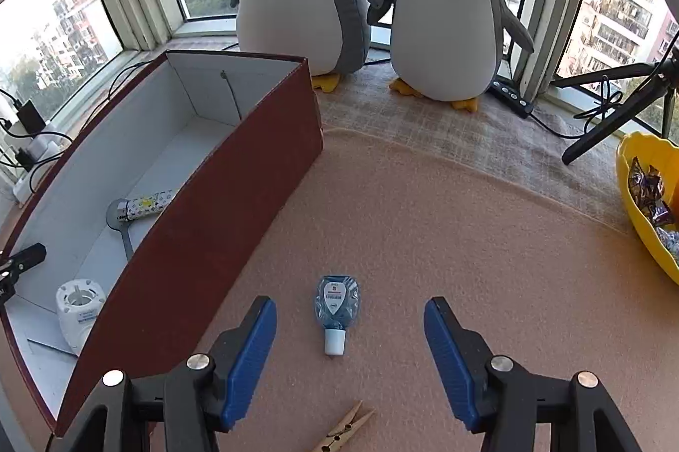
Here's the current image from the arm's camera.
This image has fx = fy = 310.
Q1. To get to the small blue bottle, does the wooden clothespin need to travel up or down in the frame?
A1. Up

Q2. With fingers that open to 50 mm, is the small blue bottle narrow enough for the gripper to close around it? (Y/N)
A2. Y

